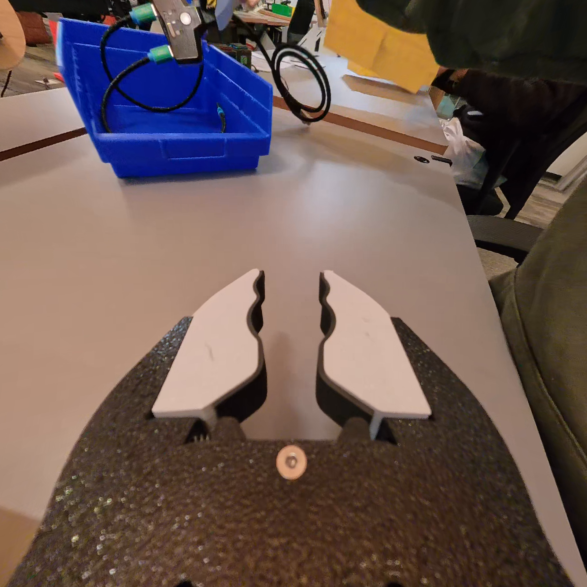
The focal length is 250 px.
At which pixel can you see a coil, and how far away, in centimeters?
(301,86), 75.1 centimeters

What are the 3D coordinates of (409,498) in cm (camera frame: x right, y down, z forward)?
(2.1, 3.7, 4.4)

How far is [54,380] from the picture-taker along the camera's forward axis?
0.15 metres

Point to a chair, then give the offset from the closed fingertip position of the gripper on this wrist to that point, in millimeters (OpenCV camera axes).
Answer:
[502, 235], offset (341, -84, 258)

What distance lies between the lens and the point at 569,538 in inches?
5.61

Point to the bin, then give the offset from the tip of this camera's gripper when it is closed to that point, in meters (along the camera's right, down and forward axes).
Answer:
(178,149), offset (-0.138, -0.163, 0.153)

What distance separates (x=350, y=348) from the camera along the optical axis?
0.261 feet

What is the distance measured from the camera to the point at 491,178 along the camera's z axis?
903 mm

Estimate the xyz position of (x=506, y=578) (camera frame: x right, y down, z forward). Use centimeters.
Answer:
(3.2, 4.2, 3.7)

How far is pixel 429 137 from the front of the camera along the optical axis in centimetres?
61.7

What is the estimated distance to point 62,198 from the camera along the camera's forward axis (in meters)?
0.26

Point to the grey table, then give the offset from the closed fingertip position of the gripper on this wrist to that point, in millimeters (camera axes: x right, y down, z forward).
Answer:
(286, 206), offset (-9, -104, 182)

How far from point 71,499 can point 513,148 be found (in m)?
1.23

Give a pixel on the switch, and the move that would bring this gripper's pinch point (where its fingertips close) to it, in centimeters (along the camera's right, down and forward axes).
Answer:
(182, 31), offset (-15.7, -36.2, 20.8)

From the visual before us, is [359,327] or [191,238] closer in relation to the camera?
[359,327]

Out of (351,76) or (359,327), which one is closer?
(359,327)

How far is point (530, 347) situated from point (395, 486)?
0.843ft

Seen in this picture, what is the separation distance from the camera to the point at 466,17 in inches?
10.81

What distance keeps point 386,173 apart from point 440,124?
46.8cm

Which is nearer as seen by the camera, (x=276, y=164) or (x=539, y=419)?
(x=539, y=419)

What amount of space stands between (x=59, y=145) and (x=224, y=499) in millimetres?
476

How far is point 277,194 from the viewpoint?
34.2 centimetres
